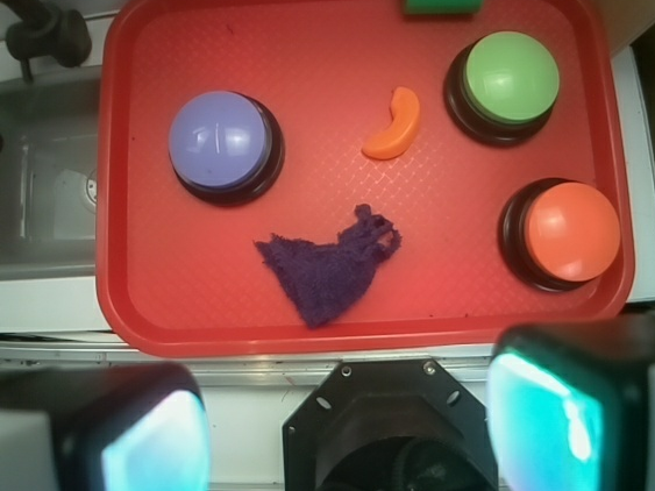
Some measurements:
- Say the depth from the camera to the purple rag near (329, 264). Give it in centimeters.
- 28.0 cm.
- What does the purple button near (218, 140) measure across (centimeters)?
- 8.0 cm.
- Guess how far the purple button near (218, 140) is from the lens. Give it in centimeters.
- 26.8 cm.
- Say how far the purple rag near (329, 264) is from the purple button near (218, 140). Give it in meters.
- 0.118 m.
